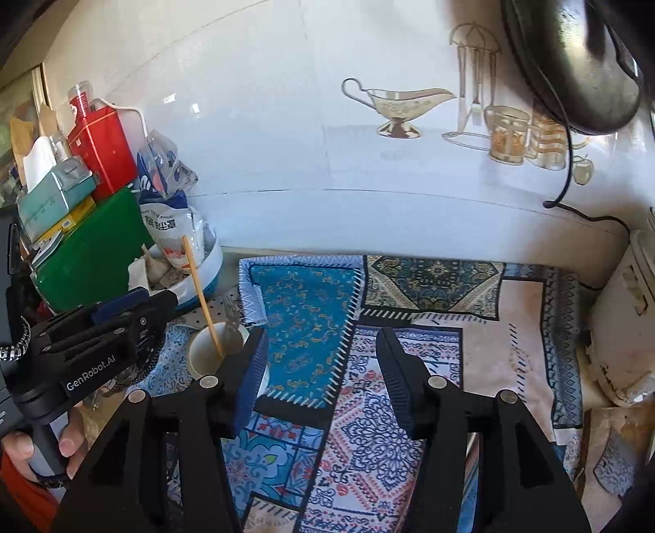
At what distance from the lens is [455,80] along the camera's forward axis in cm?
19.5

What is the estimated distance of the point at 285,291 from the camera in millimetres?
463

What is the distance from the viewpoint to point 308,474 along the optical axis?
9.35 inches

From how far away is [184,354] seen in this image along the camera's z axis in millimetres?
388

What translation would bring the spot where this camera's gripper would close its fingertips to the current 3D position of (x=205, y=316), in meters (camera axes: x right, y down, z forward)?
(-0.152, 0.023, 0.176)

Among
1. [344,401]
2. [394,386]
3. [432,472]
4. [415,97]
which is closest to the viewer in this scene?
[432,472]

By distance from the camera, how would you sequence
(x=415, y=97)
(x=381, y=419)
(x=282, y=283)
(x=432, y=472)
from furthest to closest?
(x=282, y=283)
(x=381, y=419)
(x=415, y=97)
(x=432, y=472)

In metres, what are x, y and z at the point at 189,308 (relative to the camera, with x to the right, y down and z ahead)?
(-0.242, 0.068, 0.421)

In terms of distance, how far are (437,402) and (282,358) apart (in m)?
0.33

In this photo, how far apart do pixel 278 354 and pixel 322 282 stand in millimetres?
157

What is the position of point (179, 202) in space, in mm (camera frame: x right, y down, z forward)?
(-202, -98, 315)

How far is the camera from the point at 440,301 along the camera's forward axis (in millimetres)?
393

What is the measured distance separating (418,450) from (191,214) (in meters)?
0.46

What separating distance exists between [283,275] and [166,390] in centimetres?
31.0

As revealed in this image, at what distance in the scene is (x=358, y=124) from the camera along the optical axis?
0.902 ft

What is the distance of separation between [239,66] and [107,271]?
17.28 inches

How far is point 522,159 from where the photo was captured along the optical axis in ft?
0.73

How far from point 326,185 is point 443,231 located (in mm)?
188

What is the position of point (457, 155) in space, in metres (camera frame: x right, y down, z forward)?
(0.173, -0.146, 0.261)

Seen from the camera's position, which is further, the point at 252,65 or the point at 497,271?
the point at 497,271

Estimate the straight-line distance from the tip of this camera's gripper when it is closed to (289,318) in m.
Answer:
0.30

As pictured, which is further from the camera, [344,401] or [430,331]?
[430,331]

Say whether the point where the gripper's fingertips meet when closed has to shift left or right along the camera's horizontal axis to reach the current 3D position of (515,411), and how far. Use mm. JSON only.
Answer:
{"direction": "right", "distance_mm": 61}

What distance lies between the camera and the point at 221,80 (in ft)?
0.86

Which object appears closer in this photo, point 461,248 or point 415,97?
point 415,97

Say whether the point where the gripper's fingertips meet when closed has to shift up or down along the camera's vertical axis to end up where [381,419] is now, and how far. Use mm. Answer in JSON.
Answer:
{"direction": "down", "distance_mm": 155}

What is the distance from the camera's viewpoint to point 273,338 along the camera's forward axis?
0.39 m
